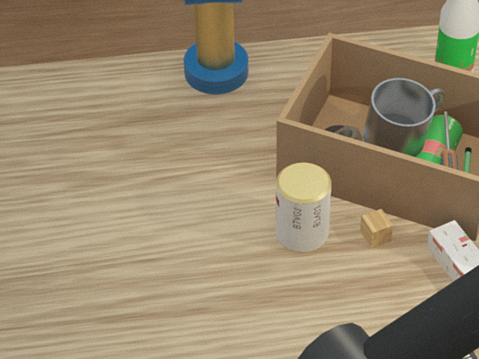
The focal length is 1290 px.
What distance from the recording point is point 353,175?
1805 millimetres

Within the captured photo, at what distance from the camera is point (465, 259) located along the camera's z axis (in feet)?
5.666

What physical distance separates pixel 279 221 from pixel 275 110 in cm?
26.8

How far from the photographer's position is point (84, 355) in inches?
66.06

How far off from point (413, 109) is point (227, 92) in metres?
0.306

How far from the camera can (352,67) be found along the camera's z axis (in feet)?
6.338

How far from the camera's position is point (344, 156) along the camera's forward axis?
1785 millimetres

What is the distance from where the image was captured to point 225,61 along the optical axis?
198.0cm

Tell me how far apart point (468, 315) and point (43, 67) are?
3.247 feet

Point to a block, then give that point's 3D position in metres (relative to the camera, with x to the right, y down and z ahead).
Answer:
(376,228), at (0.187, 0.067, 1.768)

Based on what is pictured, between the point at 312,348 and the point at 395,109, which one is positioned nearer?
the point at 312,348

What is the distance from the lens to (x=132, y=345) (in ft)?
5.534

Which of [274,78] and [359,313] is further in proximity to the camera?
[274,78]

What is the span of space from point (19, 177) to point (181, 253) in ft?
0.923

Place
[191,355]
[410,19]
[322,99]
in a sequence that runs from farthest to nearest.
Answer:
[410,19] → [322,99] → [191,355]

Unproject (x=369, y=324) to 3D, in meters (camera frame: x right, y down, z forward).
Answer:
(0.171, 0.191, 1.704)

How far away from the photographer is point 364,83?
1944 millimetres

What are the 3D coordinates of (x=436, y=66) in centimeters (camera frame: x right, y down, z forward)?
(28.4, -16.2, 186.1)
